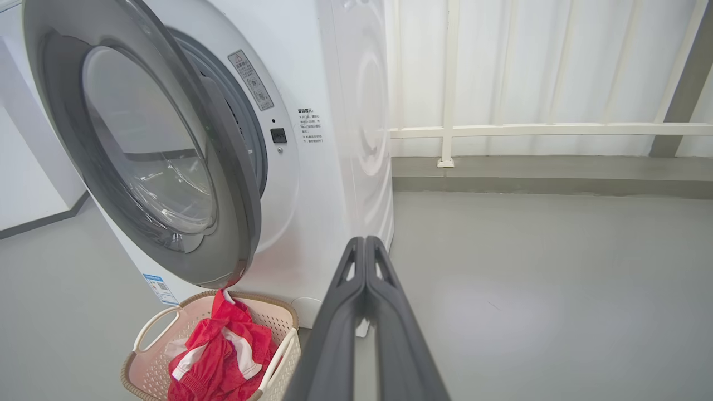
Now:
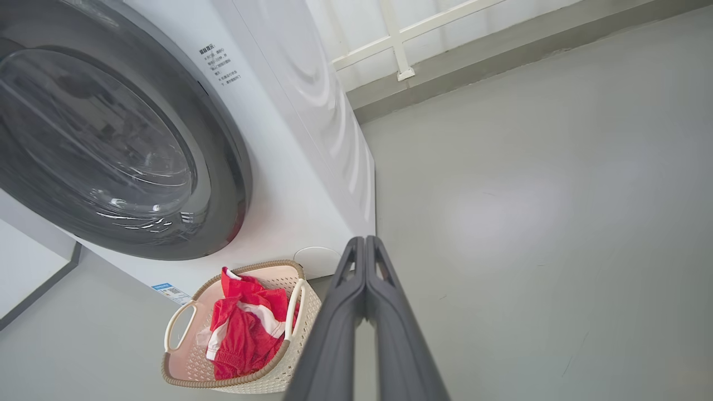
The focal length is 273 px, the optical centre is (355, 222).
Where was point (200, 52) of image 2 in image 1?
[298, 111]
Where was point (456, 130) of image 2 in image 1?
[478, 230]
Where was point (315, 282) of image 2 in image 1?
[302, 333]
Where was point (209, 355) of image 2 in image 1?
[176, 374]
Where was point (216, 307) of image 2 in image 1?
[201, 324]
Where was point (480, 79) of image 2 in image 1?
[511, 192]
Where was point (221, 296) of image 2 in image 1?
[208, 313]
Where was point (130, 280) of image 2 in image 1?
[119, 253]
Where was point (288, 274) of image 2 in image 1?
[281, 316]
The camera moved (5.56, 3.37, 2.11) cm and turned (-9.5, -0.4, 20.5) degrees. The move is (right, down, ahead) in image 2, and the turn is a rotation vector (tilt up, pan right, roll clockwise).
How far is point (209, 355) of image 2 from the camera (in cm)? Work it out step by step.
Same point in image 1: (176, 374)
Lens distortion: small
With the camera's turn undone = (176, 374) rotated by (9.5, 0.4, -20.5) degrees = (245, 366)
Shift in x = 245 − 209 = 36 px
Pixels from centre = 245 − 355 = -110 px
Depth = (focal length × move right − pixels from centre × move ahead) ÷ shift = (273 × 5.56 − (-110) × 2.11) ÷ 36 = (1517.88 − (-232.1)) ÷ 36 = 1749.98 ÷ 36 = 48.6 cm
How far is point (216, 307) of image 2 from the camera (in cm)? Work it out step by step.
Same point in image 1: (201, 324)
Lens distortion: small
With the camera's turn undone = (201, 324) rotated by (9.5, 0.4, -20.5) degrees = (247, 319)
Shift in x = 247 − 216 = 31 px
Pixels from centre = 247 − 355 = -108 px
Depth = (focal length × move right − pixels from centre × move ahead) ÷ shift = (273 × 5.56 − (-108) × 2.11) ÷ 31 = (1517.88 − (-227.88)) ÷ 31 = 1745.76 ÷ 31 = 56.3 cm
